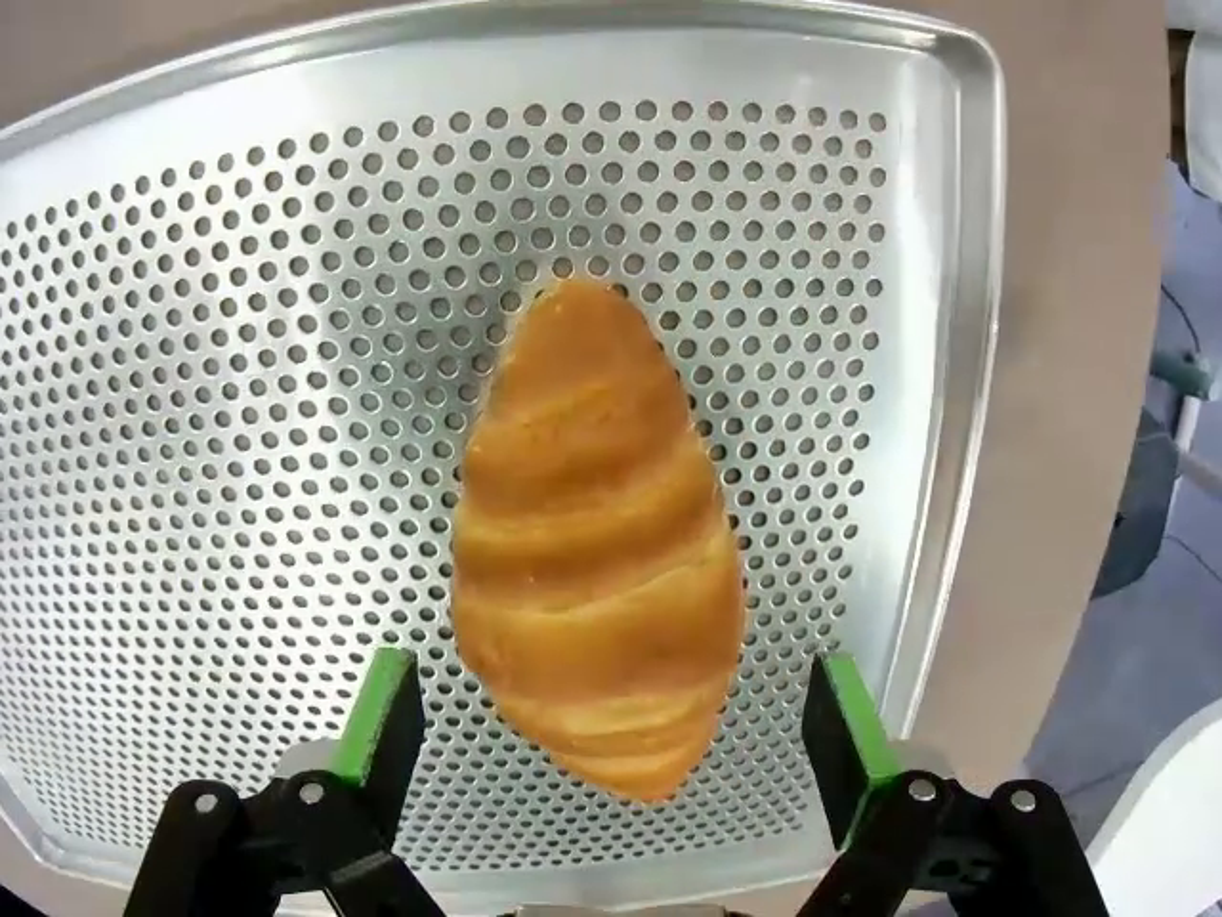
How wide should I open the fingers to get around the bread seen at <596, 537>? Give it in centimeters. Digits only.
6.3

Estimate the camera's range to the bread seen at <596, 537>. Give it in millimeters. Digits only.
137

